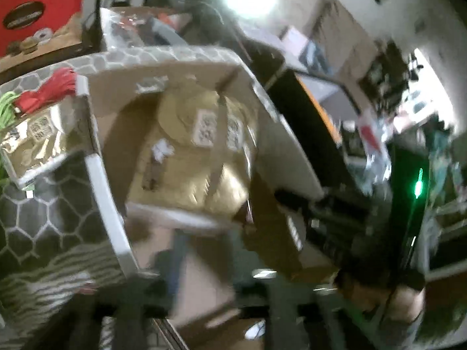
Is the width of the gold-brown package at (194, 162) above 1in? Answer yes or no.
yes
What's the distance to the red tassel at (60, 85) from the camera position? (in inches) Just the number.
5.8
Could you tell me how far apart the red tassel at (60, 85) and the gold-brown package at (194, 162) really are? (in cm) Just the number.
16.2
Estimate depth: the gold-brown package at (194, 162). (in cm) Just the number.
13.4
